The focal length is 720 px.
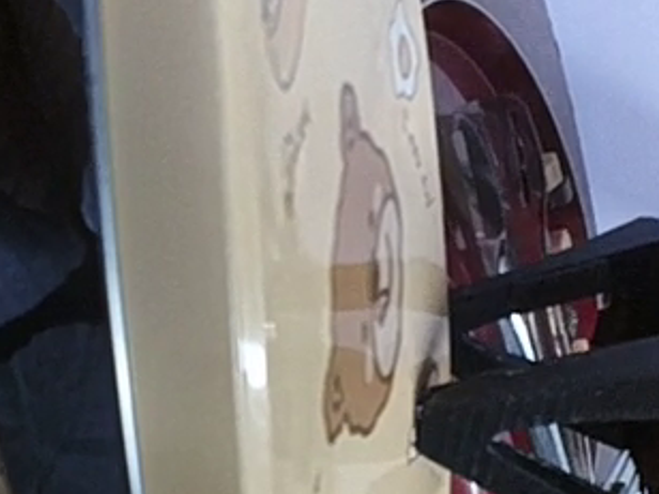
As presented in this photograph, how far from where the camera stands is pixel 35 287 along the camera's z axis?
128 mm

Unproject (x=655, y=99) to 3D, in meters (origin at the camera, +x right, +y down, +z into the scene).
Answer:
(0.316, -0.148, 0.647)

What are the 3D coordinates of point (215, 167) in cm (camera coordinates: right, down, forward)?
(-1.0, -0.7, 6.1)

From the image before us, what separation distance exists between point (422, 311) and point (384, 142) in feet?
0.136

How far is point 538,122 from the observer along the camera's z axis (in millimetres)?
441

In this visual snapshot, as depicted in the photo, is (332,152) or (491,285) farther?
(491,285)

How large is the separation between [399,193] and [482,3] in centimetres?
37.2

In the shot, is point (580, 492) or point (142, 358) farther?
point (580, 492)

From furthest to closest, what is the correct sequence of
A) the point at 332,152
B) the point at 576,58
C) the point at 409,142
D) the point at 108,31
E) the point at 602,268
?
1. the point at 576,58
2. the point at 602,268
3. the point at 409,142
4. the point at 332,152
5. the point at 108,31

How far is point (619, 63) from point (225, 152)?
691 mm

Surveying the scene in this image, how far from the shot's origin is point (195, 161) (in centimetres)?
6.1

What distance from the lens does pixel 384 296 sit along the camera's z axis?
0.403ft

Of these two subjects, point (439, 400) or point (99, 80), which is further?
point (439, 400)

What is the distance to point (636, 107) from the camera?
65.8 cm

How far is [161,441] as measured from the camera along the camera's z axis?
0.209 feet

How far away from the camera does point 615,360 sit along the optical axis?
137mm

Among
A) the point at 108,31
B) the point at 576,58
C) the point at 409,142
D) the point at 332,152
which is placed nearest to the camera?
the point at 108,31

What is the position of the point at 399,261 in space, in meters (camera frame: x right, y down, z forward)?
(0.013, 0.003, 0.131)

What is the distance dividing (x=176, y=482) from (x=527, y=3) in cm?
58.3

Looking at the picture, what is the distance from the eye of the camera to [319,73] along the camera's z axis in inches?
3.67

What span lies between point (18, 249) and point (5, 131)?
2.4cm

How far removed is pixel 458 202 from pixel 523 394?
0.153 metres

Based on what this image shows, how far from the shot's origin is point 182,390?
0.063 metres
